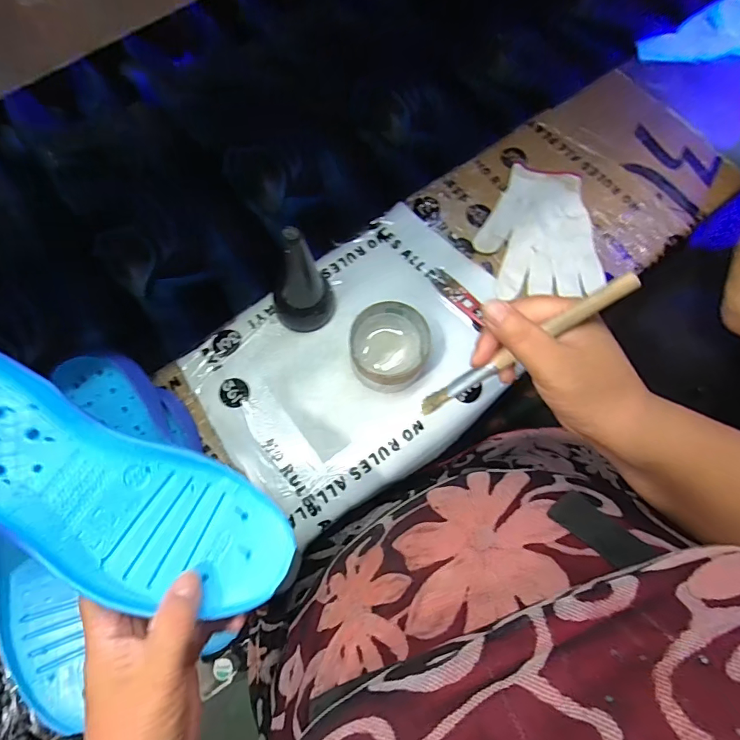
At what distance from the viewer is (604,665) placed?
0.173 metres

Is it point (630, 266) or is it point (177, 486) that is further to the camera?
point (630, 266)

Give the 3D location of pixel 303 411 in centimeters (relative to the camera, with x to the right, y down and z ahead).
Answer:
(-7.1, 4.4, 47.9)

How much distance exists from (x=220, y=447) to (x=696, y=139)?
0.710 metres

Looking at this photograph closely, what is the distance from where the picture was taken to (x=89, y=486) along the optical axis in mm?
267

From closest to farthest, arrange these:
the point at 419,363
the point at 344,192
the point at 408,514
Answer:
1. the point at 408,514
2. the point at 419,363
3. the point at 344,192

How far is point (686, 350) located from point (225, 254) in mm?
645

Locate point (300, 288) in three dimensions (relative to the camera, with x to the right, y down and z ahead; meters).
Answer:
(-0.069, -0.081, 0.449)

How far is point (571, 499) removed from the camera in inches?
11.96

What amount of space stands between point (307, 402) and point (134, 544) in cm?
23.5

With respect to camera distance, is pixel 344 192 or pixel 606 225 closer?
pixel 606 225

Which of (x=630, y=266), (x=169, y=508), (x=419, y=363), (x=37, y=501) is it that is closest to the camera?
(x=37, y=501)

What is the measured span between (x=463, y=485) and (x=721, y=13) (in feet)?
2.747

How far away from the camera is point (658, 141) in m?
0.604

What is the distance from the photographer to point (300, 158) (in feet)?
1.955

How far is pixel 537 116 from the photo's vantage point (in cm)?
60.9

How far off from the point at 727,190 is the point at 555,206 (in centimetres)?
22.6

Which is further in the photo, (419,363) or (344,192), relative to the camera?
(344,192)

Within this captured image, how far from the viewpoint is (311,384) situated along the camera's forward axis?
48.7 cm

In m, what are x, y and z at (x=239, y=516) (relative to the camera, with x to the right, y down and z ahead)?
(-0.087, 0.098, 0.299)

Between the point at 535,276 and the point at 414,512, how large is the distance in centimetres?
32.8

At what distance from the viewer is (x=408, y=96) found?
2.067ft

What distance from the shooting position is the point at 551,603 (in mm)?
206
